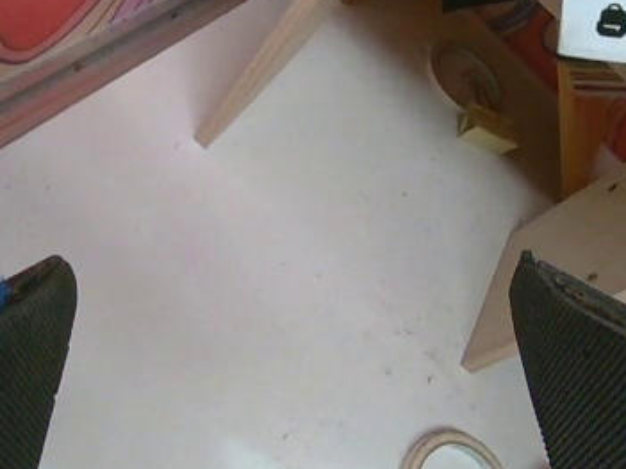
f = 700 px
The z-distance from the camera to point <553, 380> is 13 centimeters.
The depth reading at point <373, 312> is 50 centimeters.
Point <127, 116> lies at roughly 47 centimeters from the camera.
